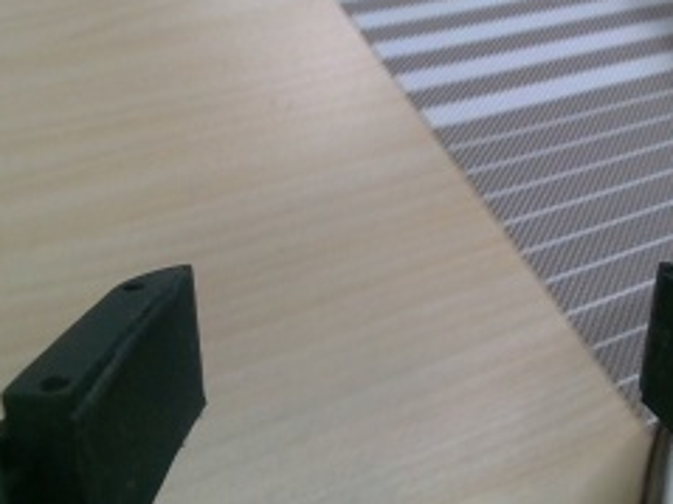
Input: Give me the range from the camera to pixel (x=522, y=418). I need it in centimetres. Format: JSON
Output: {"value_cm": 16.6}
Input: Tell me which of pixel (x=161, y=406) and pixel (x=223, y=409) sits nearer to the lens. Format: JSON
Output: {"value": "pixel (x=161, y=406)"}
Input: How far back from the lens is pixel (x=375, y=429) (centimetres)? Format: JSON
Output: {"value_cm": 16.2}
